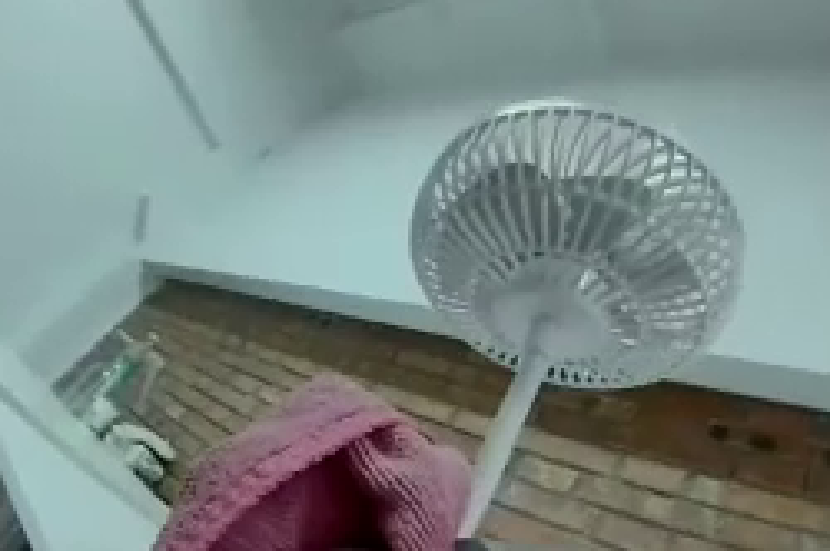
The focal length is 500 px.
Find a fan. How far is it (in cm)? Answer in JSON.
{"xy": [579, 247], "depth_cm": 17.4}
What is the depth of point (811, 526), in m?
0.598
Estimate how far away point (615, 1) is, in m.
1.900
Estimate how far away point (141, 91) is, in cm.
214.9
